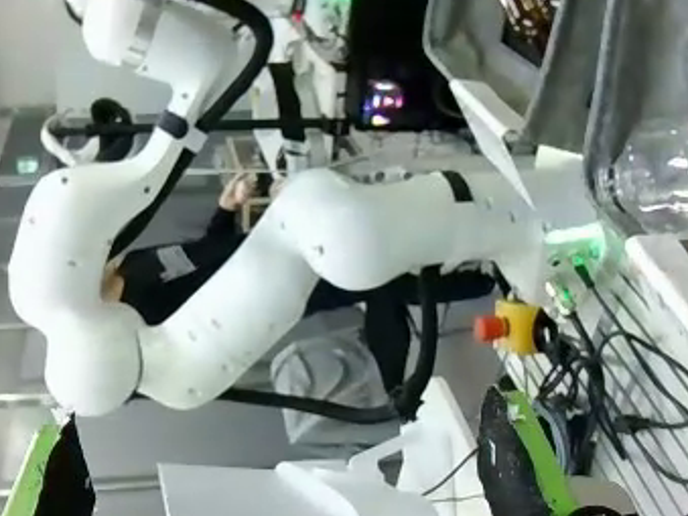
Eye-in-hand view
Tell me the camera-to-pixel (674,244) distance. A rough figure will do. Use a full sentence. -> The depth of pixel (674,244) is 517 mm.
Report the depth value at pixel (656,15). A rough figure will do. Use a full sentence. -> Seen from the camera, pixel (656,15) lies at a depth of 510 mm.
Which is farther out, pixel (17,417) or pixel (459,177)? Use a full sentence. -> Ranking pixel (17,417) and pixel (459,177) by depth, the farther comes out as pixel (17,417).
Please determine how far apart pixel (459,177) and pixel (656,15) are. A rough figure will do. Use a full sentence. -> The distance from pixel (459,177) to pixel (656,15) is 425 mm.
